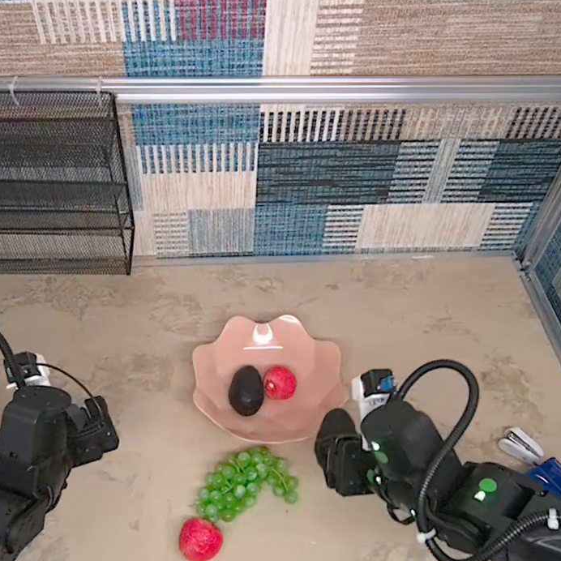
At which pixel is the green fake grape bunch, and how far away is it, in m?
(235, 483), 0.888 m
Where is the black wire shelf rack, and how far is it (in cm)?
(2, 190), 114.1 cm
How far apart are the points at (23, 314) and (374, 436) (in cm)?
77.2
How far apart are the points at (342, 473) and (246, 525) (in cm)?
24.4
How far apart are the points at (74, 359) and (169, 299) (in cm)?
21.2
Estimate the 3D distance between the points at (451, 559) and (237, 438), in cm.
38.9
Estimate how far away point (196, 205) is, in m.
1.178
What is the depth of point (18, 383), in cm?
66.9
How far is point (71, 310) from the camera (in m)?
1.160
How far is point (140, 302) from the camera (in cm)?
117.8
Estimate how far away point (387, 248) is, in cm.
126.8
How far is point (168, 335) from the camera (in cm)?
112.9
